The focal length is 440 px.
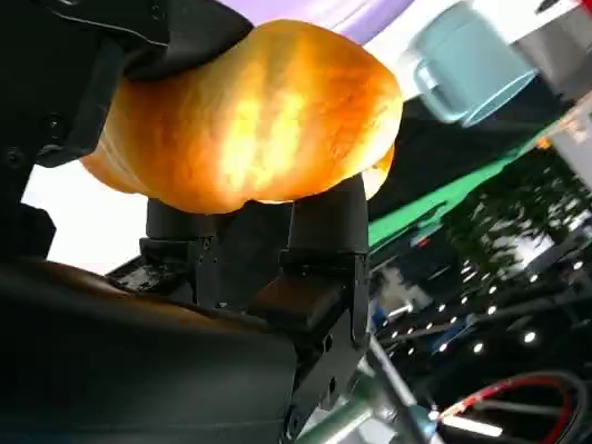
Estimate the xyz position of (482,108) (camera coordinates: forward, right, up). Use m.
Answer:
(0.443, 0.190, 0.116)

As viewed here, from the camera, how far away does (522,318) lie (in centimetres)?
502.8

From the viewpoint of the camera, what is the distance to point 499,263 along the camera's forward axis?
12.876ft

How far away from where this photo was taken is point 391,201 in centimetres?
87.3

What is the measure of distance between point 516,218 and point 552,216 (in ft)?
1.052

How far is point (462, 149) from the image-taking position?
3.031ft

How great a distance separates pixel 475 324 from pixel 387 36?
5337mm

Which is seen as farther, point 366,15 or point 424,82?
point 424,82

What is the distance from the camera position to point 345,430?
117.2 centimetres

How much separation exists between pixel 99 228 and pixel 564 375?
4846 millimetres

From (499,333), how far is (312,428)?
182.31 inches

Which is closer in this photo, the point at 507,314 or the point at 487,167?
the point at 487,167

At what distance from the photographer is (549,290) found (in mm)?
4908

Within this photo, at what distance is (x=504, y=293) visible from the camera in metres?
5.168

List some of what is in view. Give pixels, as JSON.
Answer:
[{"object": "roll", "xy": [252, 116]}]

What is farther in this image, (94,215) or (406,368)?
(406,368)

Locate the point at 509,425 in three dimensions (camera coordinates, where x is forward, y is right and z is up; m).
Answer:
(4.377, 2.191, -2.099)

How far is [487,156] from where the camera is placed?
3.039 ft
